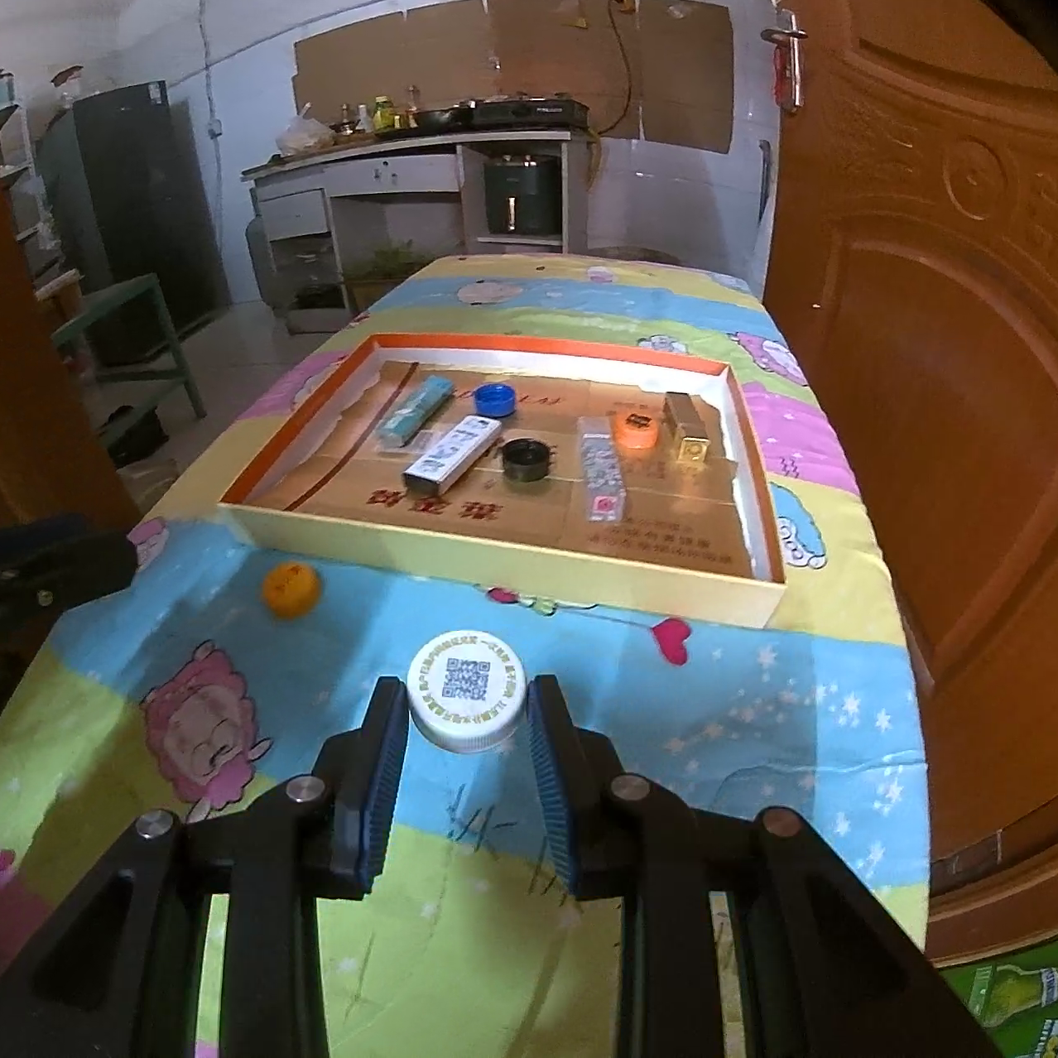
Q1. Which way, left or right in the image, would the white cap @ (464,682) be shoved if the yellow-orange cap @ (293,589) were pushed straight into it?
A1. right

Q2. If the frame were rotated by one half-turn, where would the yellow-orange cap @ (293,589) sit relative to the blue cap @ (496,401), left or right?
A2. right

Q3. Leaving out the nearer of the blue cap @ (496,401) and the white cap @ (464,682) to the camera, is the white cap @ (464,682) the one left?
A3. no

